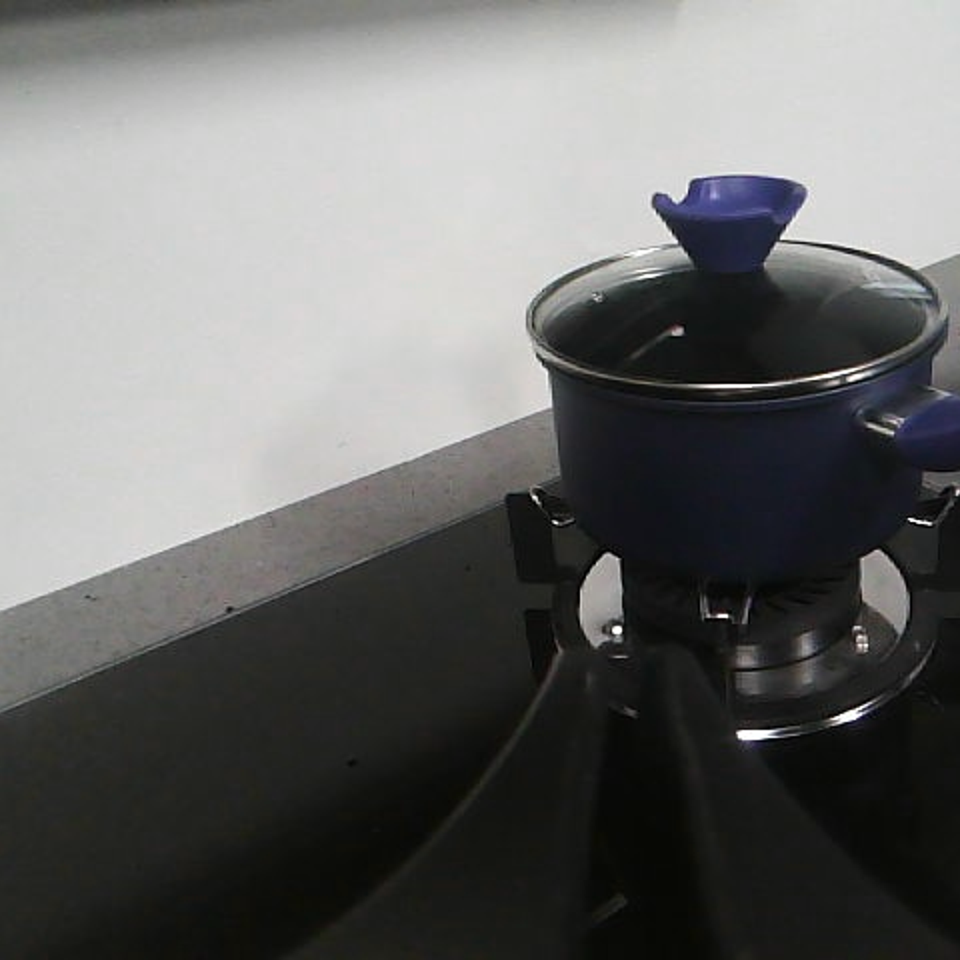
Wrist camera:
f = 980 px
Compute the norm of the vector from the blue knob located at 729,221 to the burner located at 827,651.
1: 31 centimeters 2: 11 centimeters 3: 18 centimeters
3
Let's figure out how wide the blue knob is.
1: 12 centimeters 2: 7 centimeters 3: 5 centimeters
3
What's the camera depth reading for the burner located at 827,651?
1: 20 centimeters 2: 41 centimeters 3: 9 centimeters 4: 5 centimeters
2
